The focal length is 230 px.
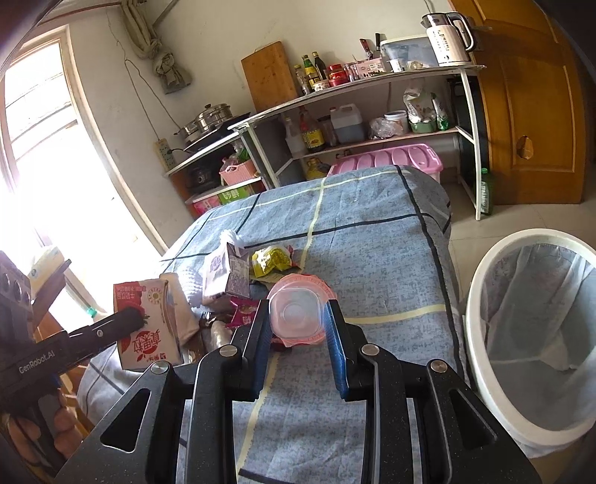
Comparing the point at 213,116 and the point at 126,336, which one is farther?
the point at 213,116

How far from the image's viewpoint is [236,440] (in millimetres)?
137

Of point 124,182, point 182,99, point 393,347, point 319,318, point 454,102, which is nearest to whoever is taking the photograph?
point 319,318

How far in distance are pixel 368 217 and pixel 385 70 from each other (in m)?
1.082

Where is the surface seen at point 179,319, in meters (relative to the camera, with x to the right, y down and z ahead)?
(-0.139, 0.082, 0.238)

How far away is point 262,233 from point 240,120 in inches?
41.29

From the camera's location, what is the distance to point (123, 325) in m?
0.125

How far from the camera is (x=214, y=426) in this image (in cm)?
4.3

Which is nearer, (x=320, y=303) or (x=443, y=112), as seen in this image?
(x=320, y=303)

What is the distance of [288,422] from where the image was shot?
141 mm

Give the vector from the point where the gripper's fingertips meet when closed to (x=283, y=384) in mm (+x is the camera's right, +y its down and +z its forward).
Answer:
(-12, 79, 44)

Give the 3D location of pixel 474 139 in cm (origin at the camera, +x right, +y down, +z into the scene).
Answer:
(73.8, -46.0, 65.4)

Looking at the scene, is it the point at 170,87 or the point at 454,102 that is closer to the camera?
the point at 454,102

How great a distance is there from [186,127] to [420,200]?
1.607 m

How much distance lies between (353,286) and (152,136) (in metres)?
1.613

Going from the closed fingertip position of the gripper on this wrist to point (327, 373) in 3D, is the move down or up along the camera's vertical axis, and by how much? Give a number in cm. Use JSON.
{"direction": "down", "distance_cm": 6.4}

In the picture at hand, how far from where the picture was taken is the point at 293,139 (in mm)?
1219

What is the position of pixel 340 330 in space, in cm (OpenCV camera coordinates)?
(1.8, 3.4, 9.2)

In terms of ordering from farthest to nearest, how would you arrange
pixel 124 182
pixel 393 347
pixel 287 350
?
1. pixel 124 182
2. pixel 287 350
3. pixel 393 347

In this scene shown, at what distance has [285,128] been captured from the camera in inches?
50.35

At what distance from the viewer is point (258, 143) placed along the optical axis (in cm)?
103.5

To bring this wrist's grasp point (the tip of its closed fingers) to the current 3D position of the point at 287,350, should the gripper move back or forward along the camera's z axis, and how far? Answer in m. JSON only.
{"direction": "forward", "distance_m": 0.072}

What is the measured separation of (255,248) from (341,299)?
0.650 ft

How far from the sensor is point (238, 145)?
1.112m

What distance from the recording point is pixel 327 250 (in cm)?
29.3

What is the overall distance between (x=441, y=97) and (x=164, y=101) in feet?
5.979

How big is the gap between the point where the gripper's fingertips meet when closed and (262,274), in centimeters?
15.5
